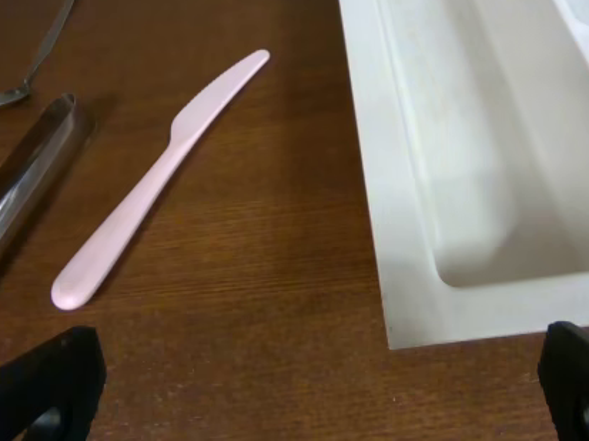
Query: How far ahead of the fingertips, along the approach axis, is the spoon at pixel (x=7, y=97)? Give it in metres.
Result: About 0.219 m, forward only.
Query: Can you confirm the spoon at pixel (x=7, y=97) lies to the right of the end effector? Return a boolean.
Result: False
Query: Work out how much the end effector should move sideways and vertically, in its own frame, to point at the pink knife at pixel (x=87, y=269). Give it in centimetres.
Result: The gripper should go 11.2 cm to the left and 5.9 cm down.
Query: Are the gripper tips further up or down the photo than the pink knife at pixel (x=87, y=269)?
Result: In the photo, the gripper tips appear further down.
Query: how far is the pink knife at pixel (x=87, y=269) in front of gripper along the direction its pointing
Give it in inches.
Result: I'd say 4.2 in.
